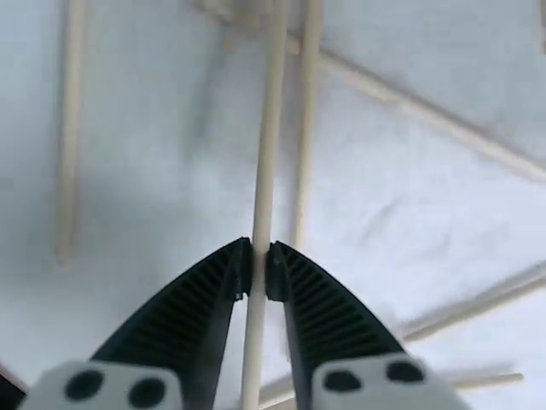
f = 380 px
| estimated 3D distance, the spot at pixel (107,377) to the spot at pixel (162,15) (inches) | 5 |
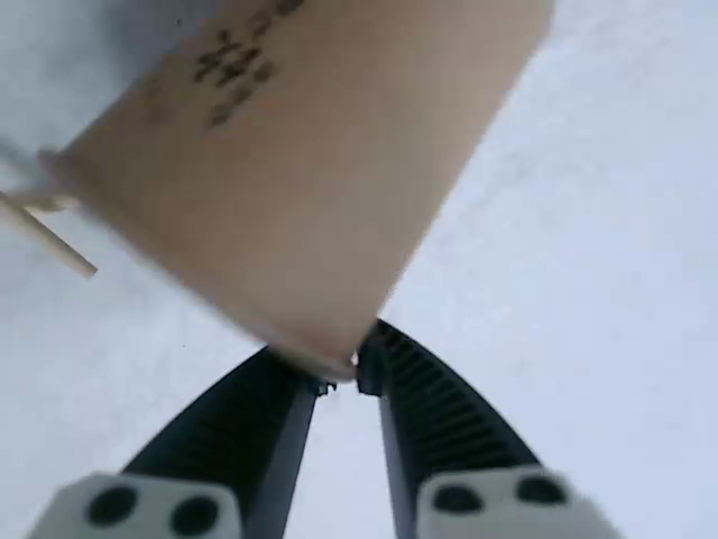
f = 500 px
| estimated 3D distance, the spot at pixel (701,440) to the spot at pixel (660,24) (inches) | 8 |
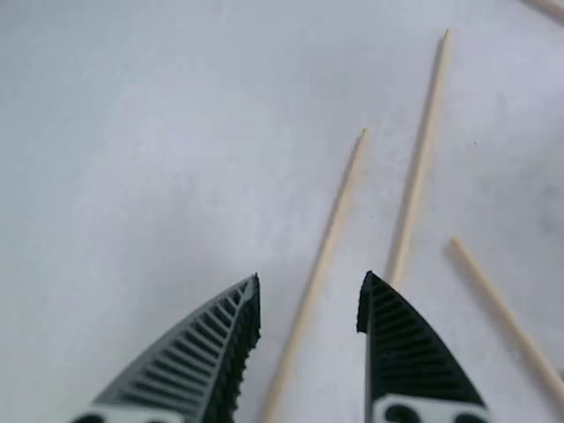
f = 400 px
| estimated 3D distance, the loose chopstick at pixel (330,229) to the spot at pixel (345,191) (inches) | 1 |
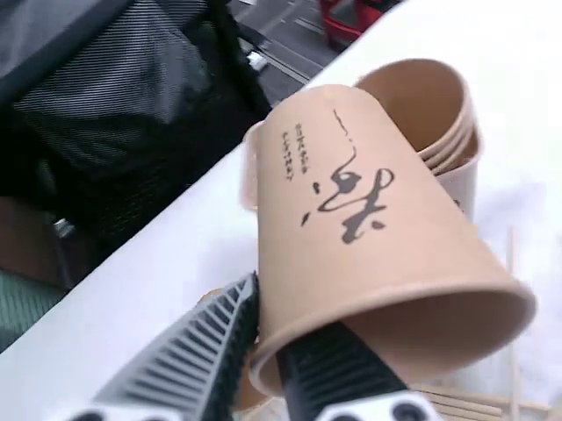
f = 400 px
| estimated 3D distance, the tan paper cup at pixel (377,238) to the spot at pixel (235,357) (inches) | 2 |
